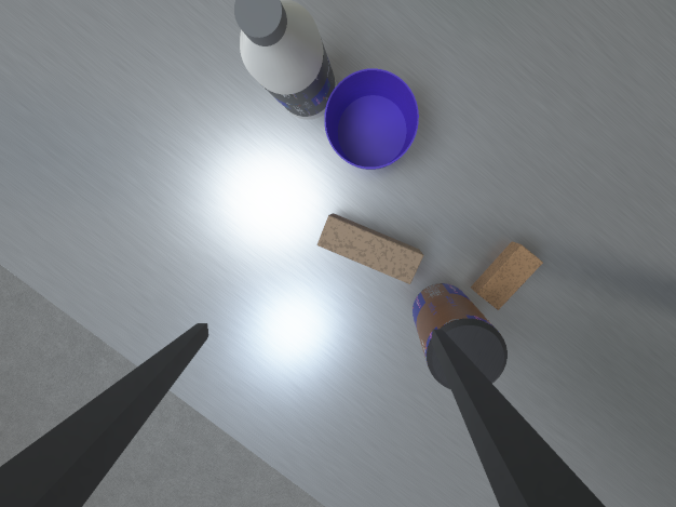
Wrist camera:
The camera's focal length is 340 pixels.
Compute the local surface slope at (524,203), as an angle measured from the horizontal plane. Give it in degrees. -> 0
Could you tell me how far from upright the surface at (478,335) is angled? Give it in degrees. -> 90
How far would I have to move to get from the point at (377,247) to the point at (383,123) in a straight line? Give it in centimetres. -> 13.1
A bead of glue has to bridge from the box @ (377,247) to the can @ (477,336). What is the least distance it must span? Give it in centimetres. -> 2.4
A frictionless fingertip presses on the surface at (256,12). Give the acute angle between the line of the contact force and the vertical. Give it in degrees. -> 0
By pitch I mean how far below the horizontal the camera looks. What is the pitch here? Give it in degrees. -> 79
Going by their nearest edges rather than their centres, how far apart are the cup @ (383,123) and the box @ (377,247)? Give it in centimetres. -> 5.4
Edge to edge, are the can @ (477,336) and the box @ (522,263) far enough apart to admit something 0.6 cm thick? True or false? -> true
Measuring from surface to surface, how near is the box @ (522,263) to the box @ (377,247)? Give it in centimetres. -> 7.2
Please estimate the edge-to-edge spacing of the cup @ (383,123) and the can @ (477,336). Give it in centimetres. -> 13.9
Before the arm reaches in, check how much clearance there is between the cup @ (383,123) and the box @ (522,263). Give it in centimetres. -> 15.4
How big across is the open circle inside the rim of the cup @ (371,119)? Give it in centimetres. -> 8.2
